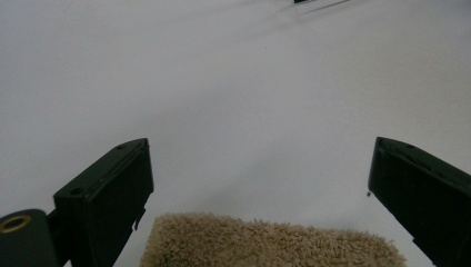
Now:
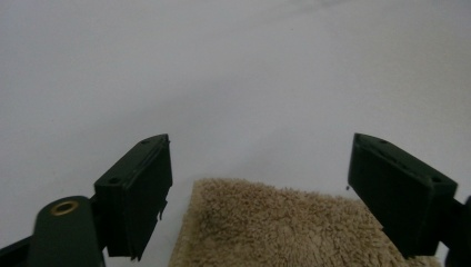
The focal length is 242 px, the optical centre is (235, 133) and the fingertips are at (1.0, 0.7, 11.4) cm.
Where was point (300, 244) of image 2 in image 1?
out of view
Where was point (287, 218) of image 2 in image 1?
[254, 256]
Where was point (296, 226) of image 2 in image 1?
[263, 264]
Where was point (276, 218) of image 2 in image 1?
[241, 257]
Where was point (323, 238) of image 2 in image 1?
out of view
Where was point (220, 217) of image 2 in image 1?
[179, 260]
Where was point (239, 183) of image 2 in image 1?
[203, 218]
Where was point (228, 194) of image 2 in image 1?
[190, 232]
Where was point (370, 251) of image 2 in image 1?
out of view
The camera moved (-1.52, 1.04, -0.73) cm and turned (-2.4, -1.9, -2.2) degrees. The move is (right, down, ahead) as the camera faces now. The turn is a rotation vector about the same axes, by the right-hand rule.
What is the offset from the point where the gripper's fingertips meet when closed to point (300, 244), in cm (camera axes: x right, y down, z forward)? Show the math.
Same point in image 1: out of view, so can't triangulate
Depth by eye ≈ 12.3 cm
Right of the camera = (x − centre x) × depth ÷ focal length = (300 − 235) × 12.3 ÷ 242 = 3.3 cm
Down from the camera = (y − centre y) × depth ÷ focal length = (244 − 133) × 12.3 ÷ 242 = 5.6 cm
From the fingertips = (right, down, depth) − fingertips = (3.3, 5.6, 12.3) − (1.0, 0.7, 11.4) = (2.3, 4.9, 0.9) cm
Would the fingertips close on that exact spot? no
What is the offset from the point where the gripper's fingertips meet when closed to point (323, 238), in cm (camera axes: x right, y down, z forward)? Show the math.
Same point in image 1: out of view, so can't triangulate
Depth by eye ≈ 12.4 cm
Right of the camera = (x − centre x) × depth ÷ focal length = (323 − 235) × 12.4 ÷ 242 = 4.5 cm
Down from the camera = (y − centre y) × depth ÷ focal length = (238 − 133) × 12.4 ÷ 242 = 5.4 cm
From the fingertips = (right, down, depth) − fingertips = (4.5, 5.4, 12.4) − (1.0, 0.7, 11.4) = (3.5, 4.7, 1.0) cm
Would the fingertips close on that exact spot? no
